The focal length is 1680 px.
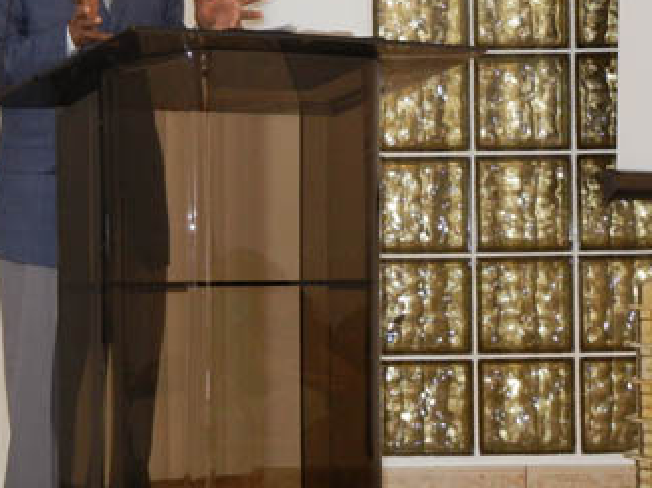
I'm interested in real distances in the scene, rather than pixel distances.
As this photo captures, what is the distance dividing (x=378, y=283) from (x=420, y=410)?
2677 mm

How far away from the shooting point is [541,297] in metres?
5.52

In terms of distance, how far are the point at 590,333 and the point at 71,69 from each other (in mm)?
3110

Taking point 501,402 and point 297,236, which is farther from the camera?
point 501,402

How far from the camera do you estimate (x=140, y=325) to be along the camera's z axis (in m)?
2.63

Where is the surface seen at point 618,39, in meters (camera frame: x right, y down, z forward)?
(0.88, -0.62, 5.11)

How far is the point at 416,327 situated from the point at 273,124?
114 inches

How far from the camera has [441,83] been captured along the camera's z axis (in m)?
5.53

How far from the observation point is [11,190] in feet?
10.0

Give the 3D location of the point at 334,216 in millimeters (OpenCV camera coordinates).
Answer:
(13, -44, 2728)

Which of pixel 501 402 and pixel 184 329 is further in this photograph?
pixel 501 402

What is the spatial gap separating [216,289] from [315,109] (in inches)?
13.4

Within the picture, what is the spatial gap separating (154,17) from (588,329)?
275 centimetres

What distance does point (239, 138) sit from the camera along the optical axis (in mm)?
2643

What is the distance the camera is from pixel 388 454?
542cm

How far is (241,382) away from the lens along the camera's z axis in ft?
8.59

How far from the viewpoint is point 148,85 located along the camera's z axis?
8.64 ft

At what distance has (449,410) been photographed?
547cm

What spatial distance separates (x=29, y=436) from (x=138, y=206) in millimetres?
592

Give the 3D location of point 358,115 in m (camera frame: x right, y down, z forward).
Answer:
(0.05, -0.21, 2.76)
